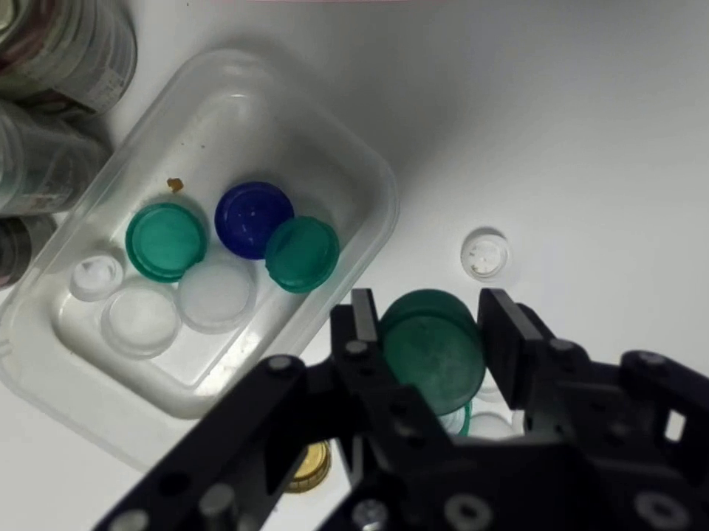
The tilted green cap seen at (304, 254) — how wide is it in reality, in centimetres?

4.1 centimetres.

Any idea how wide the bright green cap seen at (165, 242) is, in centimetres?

4.0 centimetres.

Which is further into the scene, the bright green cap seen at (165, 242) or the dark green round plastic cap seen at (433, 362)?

The bright green cap.

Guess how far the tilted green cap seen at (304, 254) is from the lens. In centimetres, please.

26.1 centimetres.

